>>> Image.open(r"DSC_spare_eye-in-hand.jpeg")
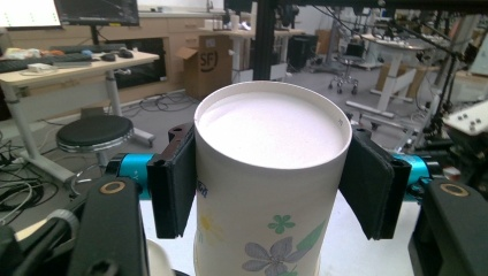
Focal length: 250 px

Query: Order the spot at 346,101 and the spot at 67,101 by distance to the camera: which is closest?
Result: the spot at 67,101
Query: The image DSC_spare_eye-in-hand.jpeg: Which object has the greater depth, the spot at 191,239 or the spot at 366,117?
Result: the spot at 366,117
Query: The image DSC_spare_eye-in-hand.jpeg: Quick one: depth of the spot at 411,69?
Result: 2.65 m
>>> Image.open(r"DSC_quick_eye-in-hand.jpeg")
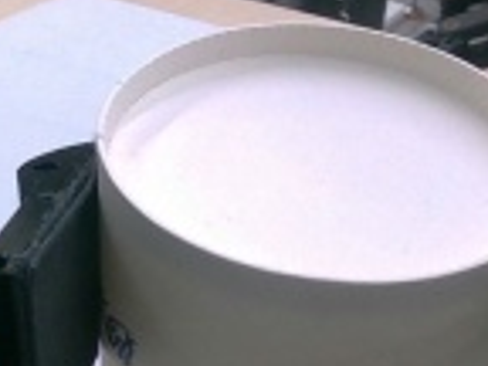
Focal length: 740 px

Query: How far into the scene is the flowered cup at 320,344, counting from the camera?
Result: 0.08 m
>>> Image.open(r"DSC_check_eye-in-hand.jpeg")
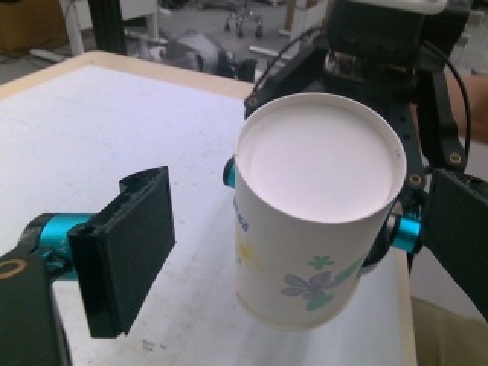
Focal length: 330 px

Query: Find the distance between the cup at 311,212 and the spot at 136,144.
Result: 0.34 m
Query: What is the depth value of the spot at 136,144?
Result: 0.40 m
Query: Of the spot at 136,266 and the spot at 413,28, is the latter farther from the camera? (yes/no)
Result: yes
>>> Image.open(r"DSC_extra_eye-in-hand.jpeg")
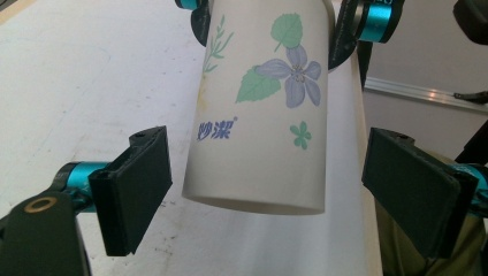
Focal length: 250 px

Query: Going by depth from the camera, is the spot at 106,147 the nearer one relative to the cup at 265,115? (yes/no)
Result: no
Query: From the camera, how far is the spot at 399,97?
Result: 1.12 m
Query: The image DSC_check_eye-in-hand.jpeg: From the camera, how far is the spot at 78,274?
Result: 0.07 m
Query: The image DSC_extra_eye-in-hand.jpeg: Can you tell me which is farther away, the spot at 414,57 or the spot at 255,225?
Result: the spot at 414,57
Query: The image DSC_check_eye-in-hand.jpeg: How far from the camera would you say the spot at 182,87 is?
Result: 0.53 m
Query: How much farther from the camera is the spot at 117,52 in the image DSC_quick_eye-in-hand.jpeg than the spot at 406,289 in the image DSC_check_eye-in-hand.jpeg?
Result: 0.28 m
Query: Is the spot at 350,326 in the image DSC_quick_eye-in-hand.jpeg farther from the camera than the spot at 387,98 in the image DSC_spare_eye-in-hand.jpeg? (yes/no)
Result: no
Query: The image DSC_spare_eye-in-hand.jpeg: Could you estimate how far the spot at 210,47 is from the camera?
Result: 2.47 m
